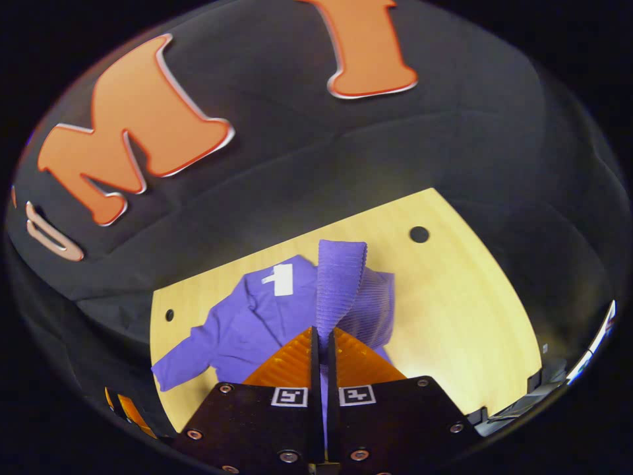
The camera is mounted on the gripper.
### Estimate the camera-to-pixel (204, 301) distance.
It's roughly 0.549 m from the lens.

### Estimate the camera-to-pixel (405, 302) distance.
It's roughly 0.396 m from the lens.

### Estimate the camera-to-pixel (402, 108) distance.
It's roughly 0.281 m from the lens.

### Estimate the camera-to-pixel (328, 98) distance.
It's roughly 0.244 m from the lens.

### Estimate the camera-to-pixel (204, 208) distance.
It's roughly 0.364 m from the lens.

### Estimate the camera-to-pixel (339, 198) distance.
It's roughly 0.485 m from the lens.

